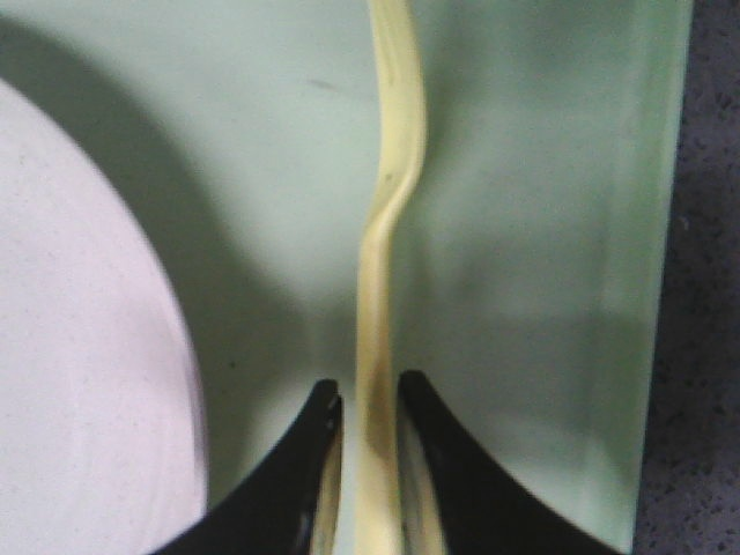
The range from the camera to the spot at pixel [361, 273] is 14.0 centimeters.
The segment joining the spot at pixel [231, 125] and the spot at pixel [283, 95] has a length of 1.5 centimeters.
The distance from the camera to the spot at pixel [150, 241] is 15.0 centimeters.
